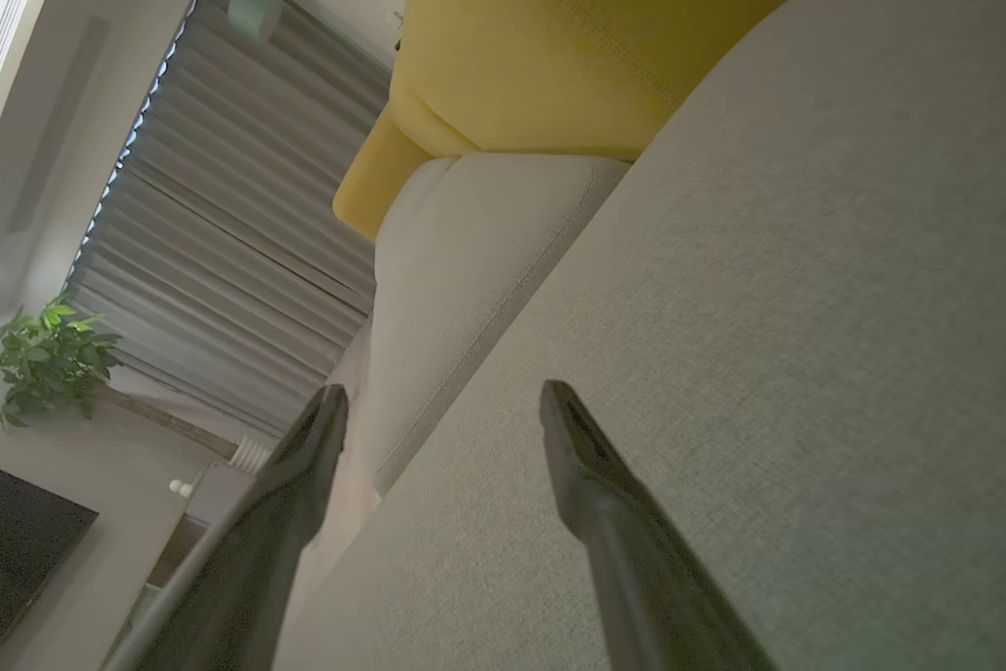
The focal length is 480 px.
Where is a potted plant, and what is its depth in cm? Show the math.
Pixel: (48, 360)
Opposite edges: (17, 426), (77, 318)
Span in pixels = √((77 - 17)² + (426 - 318)²) = 124 px
Real span ≈ 70.8 cm
Depth = focal length · real span / span in pixels = 480 · 70.8 / 124 = 274.1 cm
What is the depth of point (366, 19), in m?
2.277
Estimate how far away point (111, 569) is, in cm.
241.6
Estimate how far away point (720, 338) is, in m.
0.212
